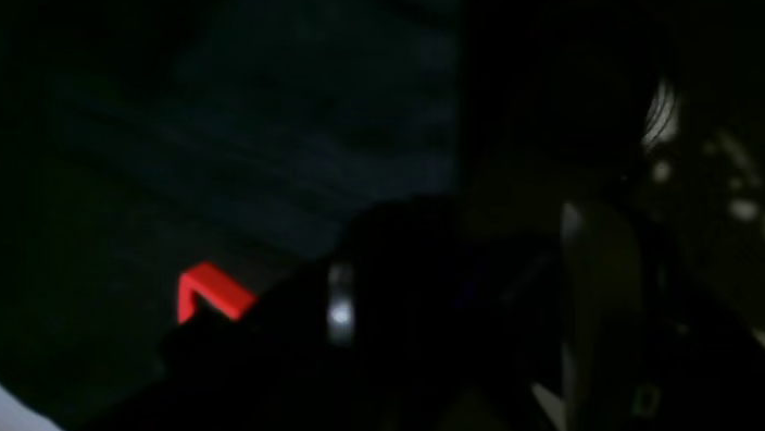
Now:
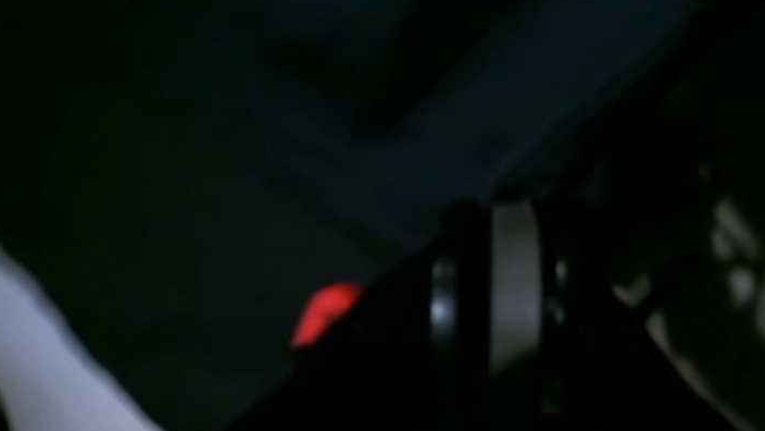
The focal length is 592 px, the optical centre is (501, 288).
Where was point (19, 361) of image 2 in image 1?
out of view
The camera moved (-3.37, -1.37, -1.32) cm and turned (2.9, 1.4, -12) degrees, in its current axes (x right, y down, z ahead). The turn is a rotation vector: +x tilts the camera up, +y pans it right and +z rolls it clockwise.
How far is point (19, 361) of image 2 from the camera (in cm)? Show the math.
Match in image 1: out of view, so can't triangulate
Depth by eye ≈ 35.8 cm
